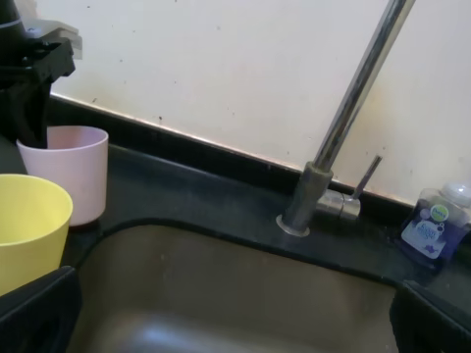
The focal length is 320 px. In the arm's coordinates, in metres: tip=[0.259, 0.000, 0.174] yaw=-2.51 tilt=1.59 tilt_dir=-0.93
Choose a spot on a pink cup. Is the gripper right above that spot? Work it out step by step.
Pink cup: pixel (72, 169)
Spot straight below the gripper: below the picture
Error right in the picture ≈ -0.126 m
Error up in the picture ≈ 0.170 m
Picture right, in the arm's axes = (cos(yaw), sin(yaw)) = (cos(-2.51), sin(-2.51)) = (-0.807, -0.590)
Picture up, in the arm's axes = (-sin(yaw), cos(yaw)) = (0.590, -0.807)
Move = error right · picture right + error up · picture up = -0.126 · (-0.807, -0.590) + 0.170 · (0.590, -0.807) = (0.202, -0.063) m
Goal = tip + move = (0.259, 0.000) + (0.202, -0.063) = (0.461, -0.063) m
Length of the move = √(0.202² + (-0.063)²) = 0.212 m
Lined up (within 0.02 m)? 0.212 ≥ 0.02, so no
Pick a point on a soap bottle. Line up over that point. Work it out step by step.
Soap bottle: pixel (435, 226)
Spot straight below the gripper: below the picture
Error right in the picture ≈ 0.297 m
Error up in the picture ≈ 0.286 m
Picture right, in the arm's axes = (cos(yaw), sin(yaw)) = (cos(-2.51), sin(-2.51)) = (-0.807, -0.590)
Picture up, in the arm's axes = (-sin(yaw), cos(yaw)) = (0.590, -0.807)
Move = error right · picture right + error up · picture up = 0.297 · (-0.807, -0.590) + 0.286 · (0.590, -0.807) = (-0.071, -0.406) m
Goal = tip + move = (0.259, 0.000) + (-0.071, -0.406) = (0.188, -0.406) m
Length of the move = √((-0.071)² + (-0.406)²) = 0.412 m
Lined up to begin with (within 0.02 m)? 0.412 ≥ 0.02, so no
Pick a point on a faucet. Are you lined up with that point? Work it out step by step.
Faucet: pixel (345, 108)
Spot straight below the gripper: below the picture
Error right in the picture ≈ 0.114 m
Error up in the picture ≈ 0.278 m
Picture right, in the arm's axes = (cos(yaw), sin(yaw)) = (cos(-2.51), sin(-2.51)) = (-0.807, -0.590)
Picture up, in the arm's axes = (-sin(yaw), cos(yaw)) = (0.590, -0.807)
Move = error right · picture right + error up · picture up = 0.114 · (-0.807, -0.590) + 0.278 · (0.590, -0.807) = (0.072, -0.292) m
Goal = tip + move = (0.259, 0.000) + (0.072, -0.292) = (0.331, -0.292) m
Length of the move = √(0.072² + (-0.292)²) = 0.301 m
Lined up (within 0.02 m)? 0.301 ≥ 0.02, so no
